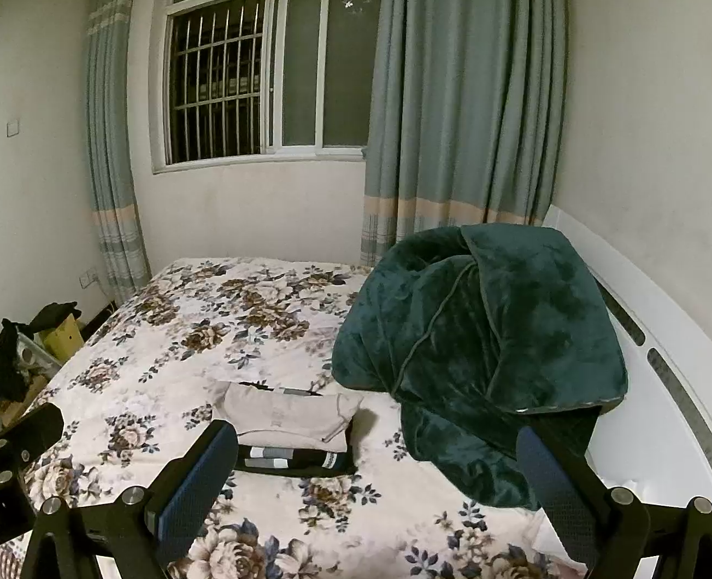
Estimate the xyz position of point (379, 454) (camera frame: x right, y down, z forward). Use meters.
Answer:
(0.053, 0.391, 0.738)

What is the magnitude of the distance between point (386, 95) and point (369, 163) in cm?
33.5

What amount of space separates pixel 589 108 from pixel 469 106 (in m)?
0.539

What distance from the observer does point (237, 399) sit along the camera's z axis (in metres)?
0.716

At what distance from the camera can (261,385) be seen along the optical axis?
91.8 centimetres

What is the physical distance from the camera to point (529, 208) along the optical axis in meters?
1.420

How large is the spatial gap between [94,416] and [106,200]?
60.71 inches

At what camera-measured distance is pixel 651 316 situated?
61.3 cm

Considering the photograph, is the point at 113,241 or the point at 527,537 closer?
the point at 527,537

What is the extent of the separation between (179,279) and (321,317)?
0.810 meters

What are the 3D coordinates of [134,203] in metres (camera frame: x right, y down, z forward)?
(-1.448, -0.603, 1.820)

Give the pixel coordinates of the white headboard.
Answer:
(680, 392)

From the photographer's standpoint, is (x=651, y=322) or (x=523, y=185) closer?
(x=651, y=322)

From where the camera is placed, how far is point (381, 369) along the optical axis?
86.1cm

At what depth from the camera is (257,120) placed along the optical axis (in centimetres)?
168.9

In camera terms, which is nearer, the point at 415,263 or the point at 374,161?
the point at 415,263

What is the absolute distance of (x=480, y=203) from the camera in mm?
1469

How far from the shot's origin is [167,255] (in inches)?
77.94
